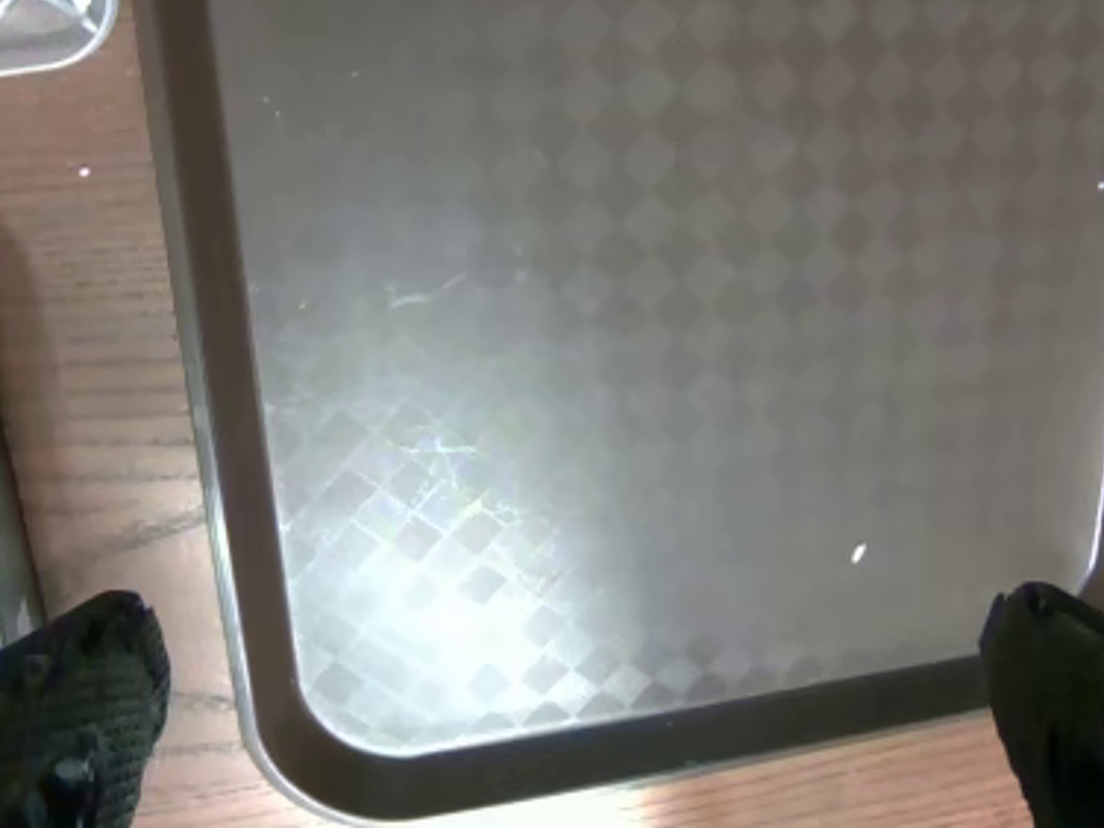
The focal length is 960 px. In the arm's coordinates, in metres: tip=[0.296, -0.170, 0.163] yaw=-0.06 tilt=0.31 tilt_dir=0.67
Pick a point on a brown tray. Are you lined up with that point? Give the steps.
Brown tray: at (694, 98)
Spot straight below the gripper: (416, 273)
Gap right in the picture: about 0.075 m
Gap up in the picture: about 0.047 m
Picture right, in the arm's axes = (cos(yaw), sin(yaw)) = (cos(-0.06), sin(-0.06)) = (0.998, -0.060)
Picture up, in the arm's axes = (-sin(yaw), cos(yaw)) = (0.060, 0.998)
Move = gap right * picture right + gap up * picture up = 0.075 * (0.998, -0.060) + 0.047 * (0.060, 0.998) = (0.078, 0.042) m
Target = tip + move = (0.296, -0.170) + (0.078, 0.042) = (0.374, -0.128) m
Length of the move = sqrt(0.078^2 + 0.042^2) = 0.089 m
Lined up (within 0.02 m)? 0.089 >= 0.02, so no
